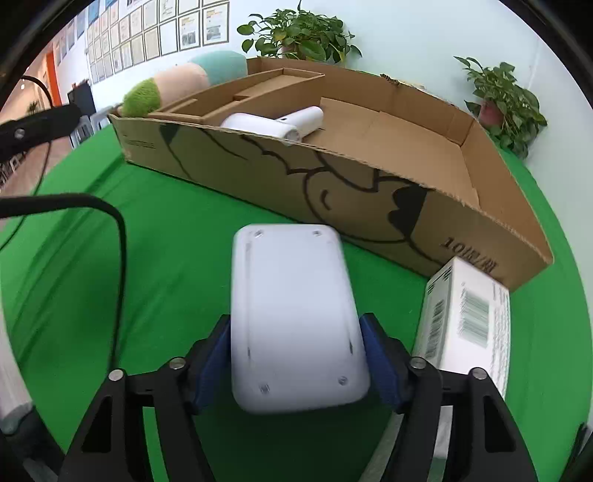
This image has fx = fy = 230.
What's the z-distance of the green desk near (166, 296) from the camera?
a. 78 millimetres b. 127 millimetres
-> b.
If you measured straight from the green desk near (166, 296) to point (125, 178) with a ruler, what would you get?
a. 182 millimetres b. 918 millimetres c. 535 millimetres d. 312 millimetres
-> a.
Is point (421, 368) nearer to the point the photo was taken from than point (199, 319)?
a. Yes b. No
-> a.
Estimate how far from the lens the cardboard box near (333, 185) is.
a. 230 millimetres b. 130 millimetres
-> b.
When you look at this photo, can you tell me which of the two, point (315, 161) or point (125, 178), is positioned farther away from the camera that took it?
a. point (315, 161) b. point (125, 178)
-> b.
